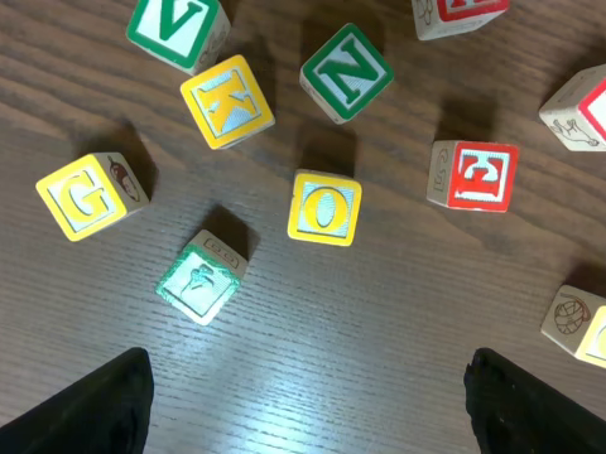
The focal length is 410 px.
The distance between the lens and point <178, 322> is 222 mm.
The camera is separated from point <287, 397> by 233 mm.
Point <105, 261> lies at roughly 215 mm from the camera.
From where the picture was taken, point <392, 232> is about 216 mm away.
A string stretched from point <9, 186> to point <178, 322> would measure 110 mm.
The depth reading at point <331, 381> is 232 mm.
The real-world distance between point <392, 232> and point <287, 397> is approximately 111 mm.
